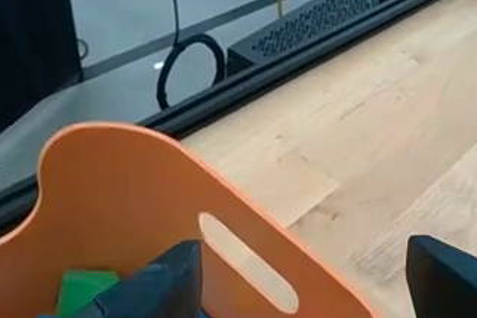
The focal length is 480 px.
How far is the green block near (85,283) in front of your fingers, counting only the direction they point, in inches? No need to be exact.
5 inches

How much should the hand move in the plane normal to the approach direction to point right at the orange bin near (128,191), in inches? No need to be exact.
3 inches to the left and 1 inch down

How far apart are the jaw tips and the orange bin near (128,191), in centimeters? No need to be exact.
14 centimeters

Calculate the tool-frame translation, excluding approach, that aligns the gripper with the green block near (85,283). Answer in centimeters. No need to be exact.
10 centimeters to the left and 8 centimeters down

